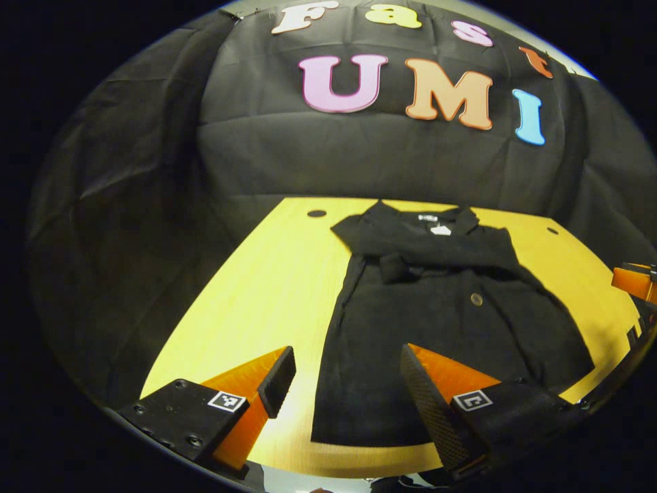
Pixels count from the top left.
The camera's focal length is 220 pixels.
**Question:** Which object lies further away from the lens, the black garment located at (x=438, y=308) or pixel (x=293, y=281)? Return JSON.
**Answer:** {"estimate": "pixel (x=293, y=281)"}

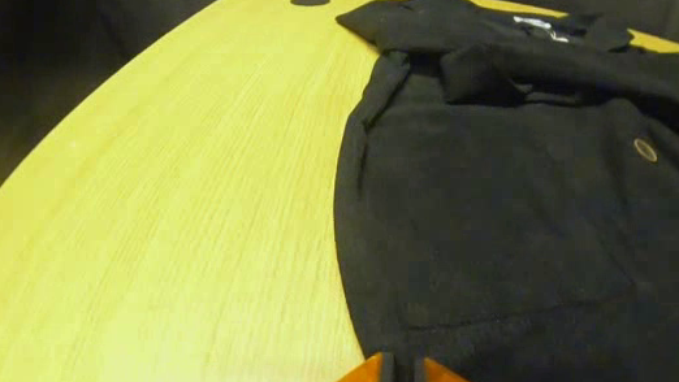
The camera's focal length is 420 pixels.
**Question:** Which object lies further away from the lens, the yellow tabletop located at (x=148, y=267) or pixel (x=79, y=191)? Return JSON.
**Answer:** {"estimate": "pixel (x=79, y=191)"}

